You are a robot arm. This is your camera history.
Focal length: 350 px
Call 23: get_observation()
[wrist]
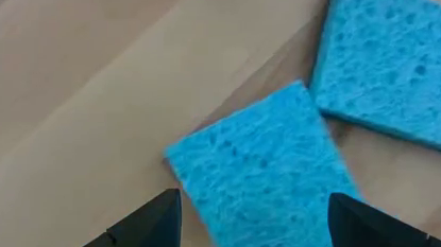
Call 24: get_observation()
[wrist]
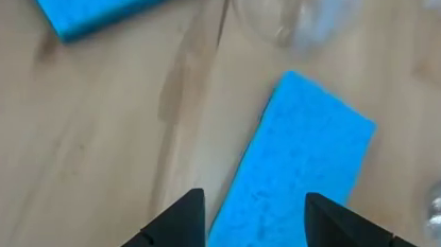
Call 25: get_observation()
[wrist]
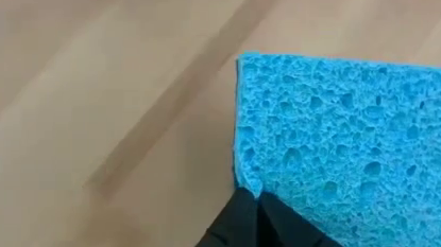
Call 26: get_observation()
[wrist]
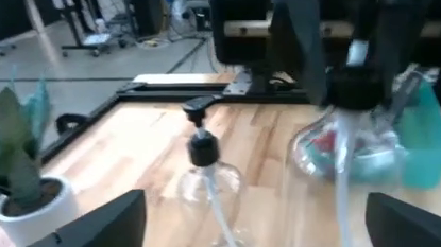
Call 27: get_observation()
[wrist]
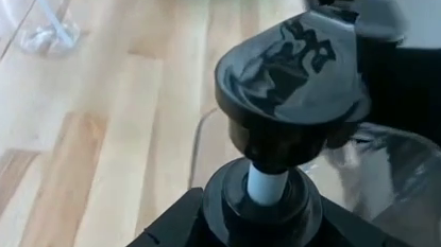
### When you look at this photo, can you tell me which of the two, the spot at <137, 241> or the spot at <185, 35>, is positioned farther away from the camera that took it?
Ranking the spot at <137, 241> and the spot at <185, 35> by depth, the farther comes out as the spot at <185, 35>.

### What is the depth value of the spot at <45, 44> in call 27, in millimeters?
The spot at <45, 44> in call 27 sits 409 mm from the camera.

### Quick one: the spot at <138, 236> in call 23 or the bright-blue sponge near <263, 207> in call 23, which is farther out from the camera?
Seen from the camera, of the bright-blue sponge near <263, 207> in call 23 and the spot at <138, 236> in call 23 the further one is the bright-blue sponge near <263, 207> in call 23.

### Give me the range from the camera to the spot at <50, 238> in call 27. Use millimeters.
From the lens, the spot at <50, 238> in call 27 is about 277 mm away.

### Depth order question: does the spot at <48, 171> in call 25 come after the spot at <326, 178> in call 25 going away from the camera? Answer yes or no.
yes

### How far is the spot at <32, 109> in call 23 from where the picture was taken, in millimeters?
In camera coordinates, the spot at <32, 109> in call 23 has a depth of 146 mm.

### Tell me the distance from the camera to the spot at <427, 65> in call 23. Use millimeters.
In camera coordinates, the spot at <427, 65> in call 23 has a depth of 166 mm.

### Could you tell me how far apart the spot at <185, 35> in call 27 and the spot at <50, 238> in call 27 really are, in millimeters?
The estimated distance from the spot at <50, 238> in call 27 to the spot at <185, 35> in call 27 is 292 mm.

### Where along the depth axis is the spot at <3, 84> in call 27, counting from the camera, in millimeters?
Relative to the camera, the spot at <3, 84> in call 27 sits at a depth of 365 mm.

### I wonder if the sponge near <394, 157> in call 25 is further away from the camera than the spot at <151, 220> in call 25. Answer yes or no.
no

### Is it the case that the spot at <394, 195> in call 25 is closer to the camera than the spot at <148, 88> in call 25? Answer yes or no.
yes

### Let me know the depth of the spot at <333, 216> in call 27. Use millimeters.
The range from the camera to the spot at <333, 216> in call 27 is 84 mm.

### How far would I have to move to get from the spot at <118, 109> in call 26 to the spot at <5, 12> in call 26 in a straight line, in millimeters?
The Euclidean distance from the spot at <118, 109> in call 26 to the spot at <5, 12> in call 26 measures 5073 mm.

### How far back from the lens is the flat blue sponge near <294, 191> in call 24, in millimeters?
In camera coordinates, the flat blue sponge near <294, 191> in call 24 has a depth of 188 mm.

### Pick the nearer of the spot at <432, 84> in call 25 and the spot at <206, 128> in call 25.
Of the spot at <432, 84> in call 25 and the spot at <206, 128> in call 25, the camera is closer to the spot at <432, 84> in call 25.

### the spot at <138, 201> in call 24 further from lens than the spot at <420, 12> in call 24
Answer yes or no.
no

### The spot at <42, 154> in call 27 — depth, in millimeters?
The depth of the spot at <42, 154> in call 27 is 322 mm.

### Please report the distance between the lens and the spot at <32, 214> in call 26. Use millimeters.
The camera sees the spot at <32, 214> in call 26 at a depth of 436 mm.

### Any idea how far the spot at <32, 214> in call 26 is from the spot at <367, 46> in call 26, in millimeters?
Measured in 3D, the distance from the spot at <32, 214> in call 26 to the spot at <367, 46> in call 26 is 433 mm.

